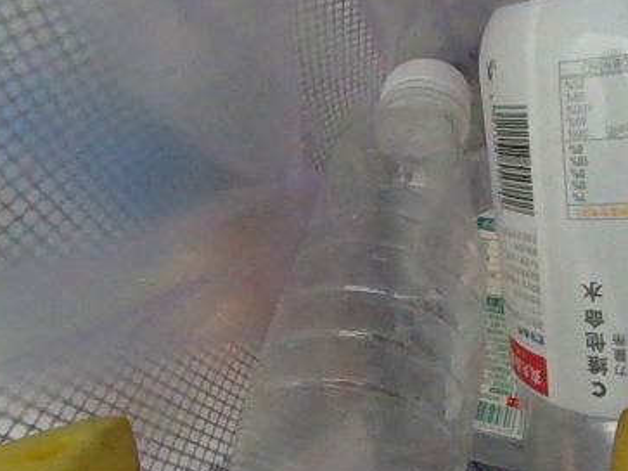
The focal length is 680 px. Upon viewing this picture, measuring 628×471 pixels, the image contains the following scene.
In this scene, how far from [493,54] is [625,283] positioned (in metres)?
0.06

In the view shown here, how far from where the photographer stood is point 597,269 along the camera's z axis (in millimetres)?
151

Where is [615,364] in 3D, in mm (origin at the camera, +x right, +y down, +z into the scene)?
(70, 30, 154)

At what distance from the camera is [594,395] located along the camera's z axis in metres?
0.16

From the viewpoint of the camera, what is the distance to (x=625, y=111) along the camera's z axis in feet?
0.47

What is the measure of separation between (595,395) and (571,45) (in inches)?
3.25

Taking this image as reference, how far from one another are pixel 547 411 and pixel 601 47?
9.1 cm

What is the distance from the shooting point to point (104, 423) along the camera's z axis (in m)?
0.09

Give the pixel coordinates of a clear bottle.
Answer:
[367, 347]

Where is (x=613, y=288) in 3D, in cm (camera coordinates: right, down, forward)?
(6.8, 1.2, 15.0)

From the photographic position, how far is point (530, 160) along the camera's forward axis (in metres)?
0.16

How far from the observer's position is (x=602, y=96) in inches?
5.65

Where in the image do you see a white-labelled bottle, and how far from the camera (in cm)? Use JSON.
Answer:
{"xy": [627, 208], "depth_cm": 14.6}

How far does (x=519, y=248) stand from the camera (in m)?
0.17

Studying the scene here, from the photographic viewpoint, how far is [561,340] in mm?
161
